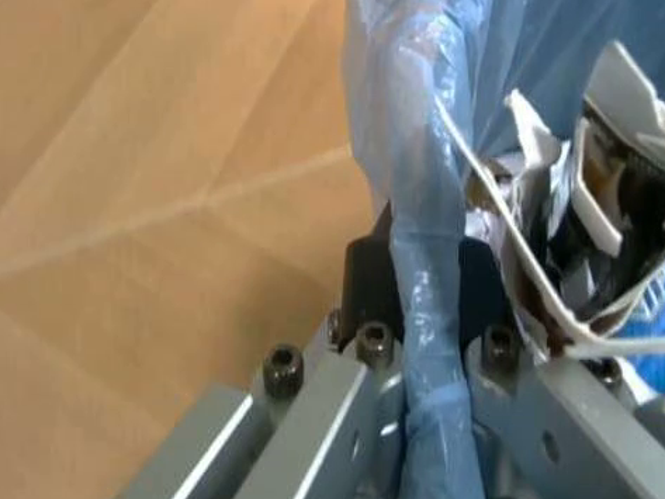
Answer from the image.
What's the depth to pixel [47, 495]?
Around 367 millimeters
How far off is pixel [44, 423] from pixel [26, 387]?
Around 29 millimeters
does pixel [44, 423] sit closer to the lens than pixel [73, 61] does
Reply YES or NO.
YES
